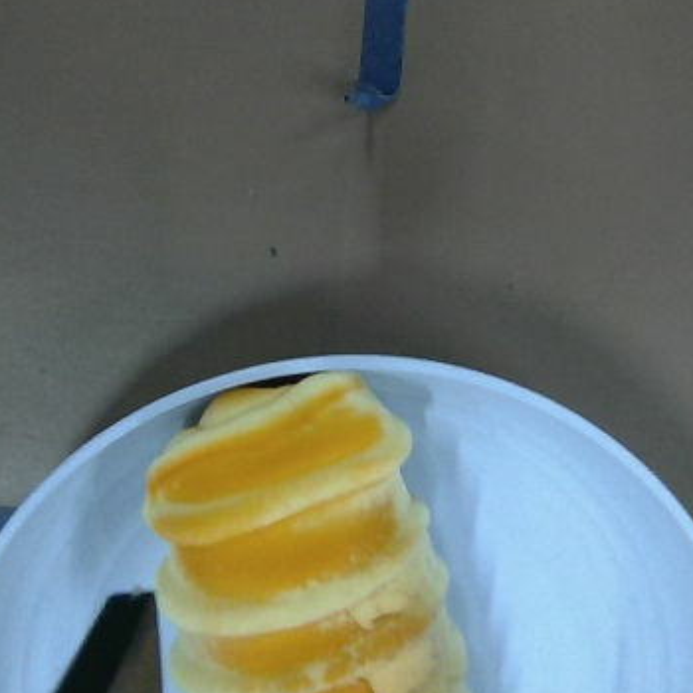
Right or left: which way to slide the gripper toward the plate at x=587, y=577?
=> right
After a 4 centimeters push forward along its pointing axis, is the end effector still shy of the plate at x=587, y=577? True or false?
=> true
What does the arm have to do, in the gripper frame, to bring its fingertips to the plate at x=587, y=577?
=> right by 4.7 centimeters, then down by 3.1 centimeters, then forward by 8.0 centimeters
